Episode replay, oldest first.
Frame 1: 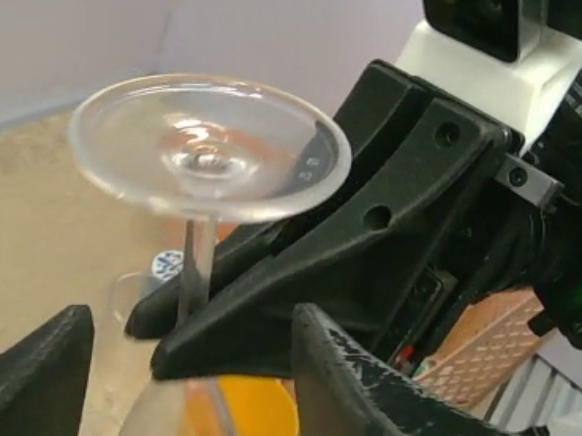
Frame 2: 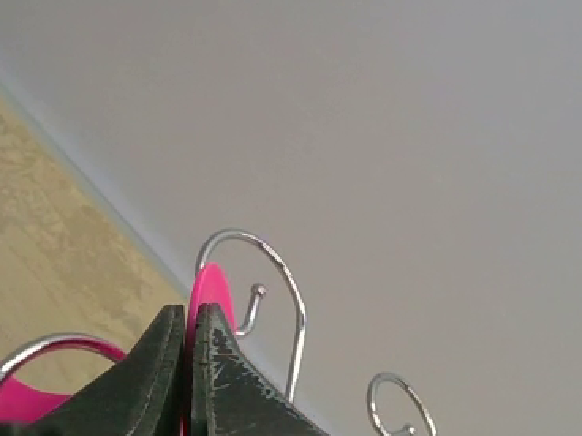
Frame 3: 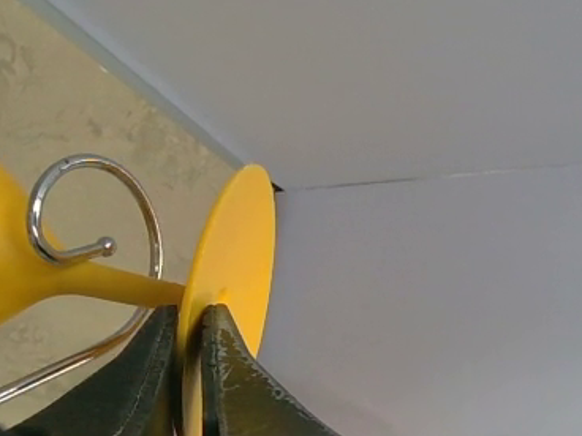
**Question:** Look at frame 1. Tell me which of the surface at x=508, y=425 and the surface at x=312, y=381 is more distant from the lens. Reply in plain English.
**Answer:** The surface at x=508, y=425 is deeper.

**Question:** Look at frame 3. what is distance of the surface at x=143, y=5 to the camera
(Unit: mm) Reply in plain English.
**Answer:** The camera is 602 millimeters from the surface at x=143, y=5.

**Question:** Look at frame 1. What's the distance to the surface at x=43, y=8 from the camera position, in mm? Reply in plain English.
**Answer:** 776 millimeters.

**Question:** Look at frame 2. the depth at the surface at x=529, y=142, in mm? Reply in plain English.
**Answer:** Maybe 555 millimeters.

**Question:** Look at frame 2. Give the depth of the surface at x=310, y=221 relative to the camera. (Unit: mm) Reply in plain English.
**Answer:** Depth: 646 millimeters.

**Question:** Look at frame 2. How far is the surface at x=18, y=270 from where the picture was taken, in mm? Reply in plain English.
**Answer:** Estimated at 525 millimeters.

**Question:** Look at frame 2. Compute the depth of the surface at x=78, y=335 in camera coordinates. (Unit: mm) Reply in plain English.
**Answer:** 540 millimeters, roughly.

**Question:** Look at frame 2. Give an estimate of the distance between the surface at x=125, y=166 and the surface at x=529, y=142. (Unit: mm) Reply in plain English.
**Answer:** Roughly 395 millimeters in a straight line.

